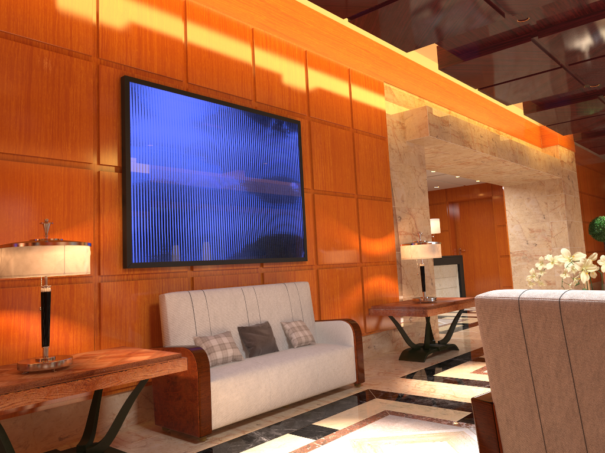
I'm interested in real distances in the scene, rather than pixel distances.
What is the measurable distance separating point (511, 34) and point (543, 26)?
1.00 ft

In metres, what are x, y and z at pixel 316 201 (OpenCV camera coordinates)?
(0.15, -0.04, 5.58)

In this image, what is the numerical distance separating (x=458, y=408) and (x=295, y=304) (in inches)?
63.6

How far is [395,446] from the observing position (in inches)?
121

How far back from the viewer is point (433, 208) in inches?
595

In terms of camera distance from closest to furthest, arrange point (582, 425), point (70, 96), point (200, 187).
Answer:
point (582, 425) → point (70, 96) → point (200, 187)

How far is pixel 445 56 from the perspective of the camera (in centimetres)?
607

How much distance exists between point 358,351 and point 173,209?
201 centimetres

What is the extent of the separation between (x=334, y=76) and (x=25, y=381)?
461 cm

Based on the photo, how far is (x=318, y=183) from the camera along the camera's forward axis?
564 centimetres

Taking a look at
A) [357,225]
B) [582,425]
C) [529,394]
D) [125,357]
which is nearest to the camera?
[582,425]

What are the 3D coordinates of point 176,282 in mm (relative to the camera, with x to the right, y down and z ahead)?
(-995, 613, 4150)

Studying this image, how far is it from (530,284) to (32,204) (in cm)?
317

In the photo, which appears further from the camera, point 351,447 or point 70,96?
point 70,96

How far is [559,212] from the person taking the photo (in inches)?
458

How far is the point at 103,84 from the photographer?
3.87 meters

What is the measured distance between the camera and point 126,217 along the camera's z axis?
150 inches

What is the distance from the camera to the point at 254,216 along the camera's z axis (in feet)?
15.7

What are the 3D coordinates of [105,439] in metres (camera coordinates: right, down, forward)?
(-1.10, 1.31, 2.93)

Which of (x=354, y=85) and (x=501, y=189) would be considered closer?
(x=354, y=85)

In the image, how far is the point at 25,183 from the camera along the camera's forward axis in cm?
337

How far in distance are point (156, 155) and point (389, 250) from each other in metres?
3.46

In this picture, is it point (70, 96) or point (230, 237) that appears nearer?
point (70, 96)
